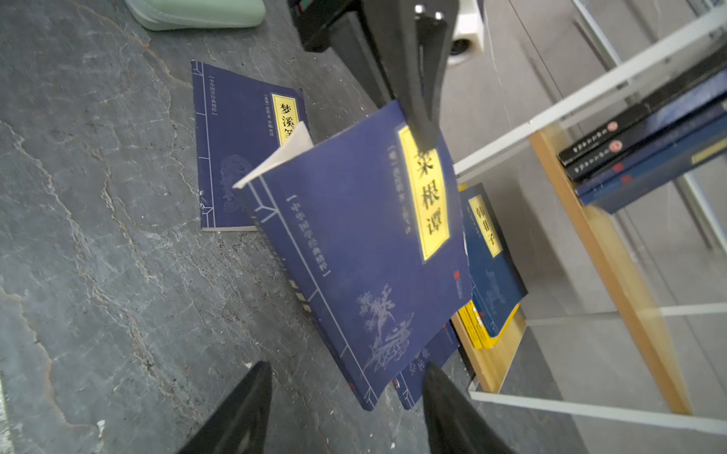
If a loop walks image rows from top to bottom, which of the navy book at (x=498, y=287) or the blue book at (x=354, y=202) does it hit last?
the navy book
From the camera's view, would pushing the navy book at (x=498, y=287) on its right side make it slide toward the blue book at (x=354, y=202)?
yes
If depth keying removed only the more distant of the blue book at (x=354, y=202) and the navy book at (x=498, y=287), would the navy book at (x=498, y=287) stay in the picture?
no
Which way should the wrist camera pan, left or right, to push the navy book at (x=498, y=287) out of the image soonest?
left
Ranked by vertical place in the image, with rank 1 nearest the top edge, which of the blue book at (x=354, y=202) or the navy book at (x=498, y=287) has the lower-numbered rank?
the blue book
If this were one lens of a stereo pair, which would show the smaller disparity between left and right images: the blue book at (x=354, y=202) or the navy book at (x=498, y=287)?
the navy book
